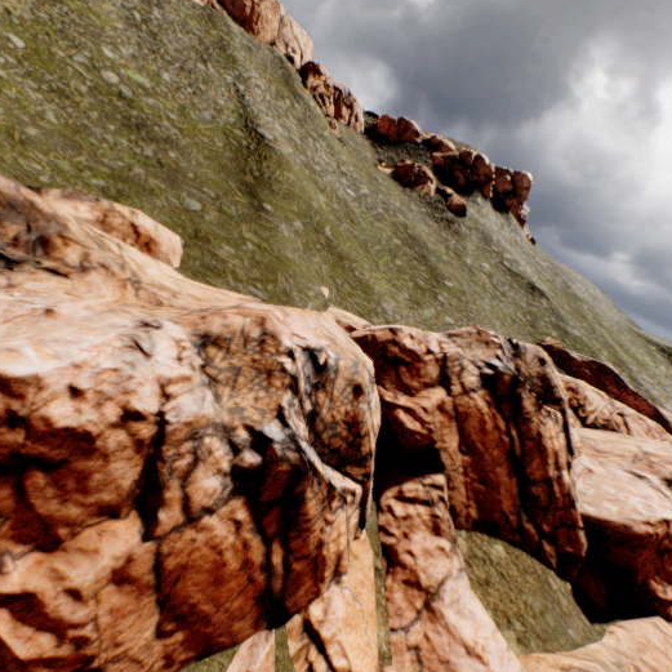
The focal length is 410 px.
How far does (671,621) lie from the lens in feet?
72.2

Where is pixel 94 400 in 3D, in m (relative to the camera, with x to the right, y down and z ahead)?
(-5.47, 1.47, 8.99)

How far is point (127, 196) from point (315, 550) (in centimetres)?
2227

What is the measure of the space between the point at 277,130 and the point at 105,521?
4195 centimetres

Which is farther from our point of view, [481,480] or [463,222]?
[463,222]

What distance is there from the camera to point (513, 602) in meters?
18.3

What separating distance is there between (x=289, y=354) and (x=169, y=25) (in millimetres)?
44958

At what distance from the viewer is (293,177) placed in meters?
36.7

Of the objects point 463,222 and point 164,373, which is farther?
point 463,222

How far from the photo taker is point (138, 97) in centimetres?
3169

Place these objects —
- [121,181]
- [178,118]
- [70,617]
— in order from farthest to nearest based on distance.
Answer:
1. [178,118]
2. [121,181]
3. [70,617]

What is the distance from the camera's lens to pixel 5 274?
44.5ft

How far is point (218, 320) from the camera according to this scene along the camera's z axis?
13.4 m

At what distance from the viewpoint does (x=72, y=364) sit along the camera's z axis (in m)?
8.73

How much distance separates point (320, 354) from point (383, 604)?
9964mm

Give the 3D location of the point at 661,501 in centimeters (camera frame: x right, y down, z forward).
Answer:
(1884, 968, 2435)

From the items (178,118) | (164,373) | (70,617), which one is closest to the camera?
(70,617)

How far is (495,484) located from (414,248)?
30.8 metres

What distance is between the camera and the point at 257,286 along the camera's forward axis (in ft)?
82.6

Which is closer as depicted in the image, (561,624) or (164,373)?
(164,373)

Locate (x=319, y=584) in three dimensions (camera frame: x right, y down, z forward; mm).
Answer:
(-574, 8451, 13368)

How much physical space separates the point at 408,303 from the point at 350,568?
2483 cm

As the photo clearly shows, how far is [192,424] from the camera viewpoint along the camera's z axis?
399 inches
